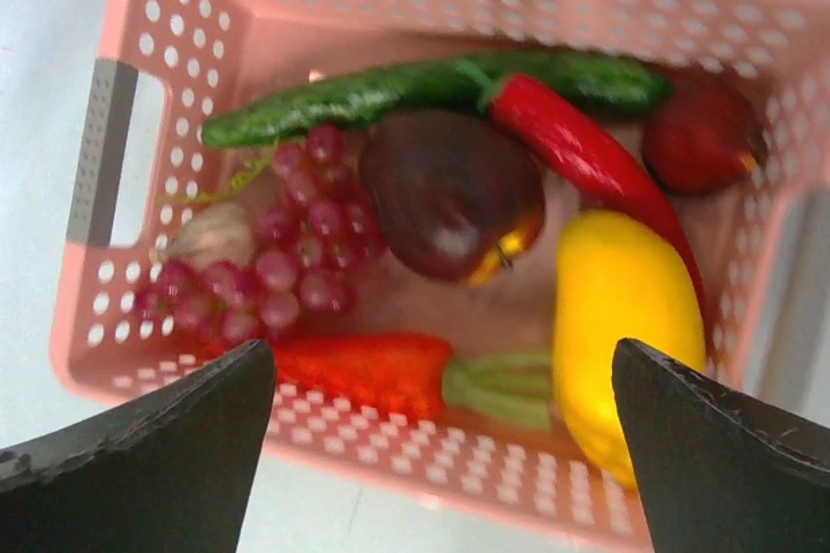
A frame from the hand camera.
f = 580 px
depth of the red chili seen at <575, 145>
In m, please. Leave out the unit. 0.249
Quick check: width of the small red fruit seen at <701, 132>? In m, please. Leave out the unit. 0.046
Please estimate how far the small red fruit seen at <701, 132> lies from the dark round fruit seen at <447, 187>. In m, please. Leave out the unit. 0.105
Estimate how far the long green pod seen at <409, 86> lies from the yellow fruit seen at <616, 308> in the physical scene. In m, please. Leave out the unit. 0.139
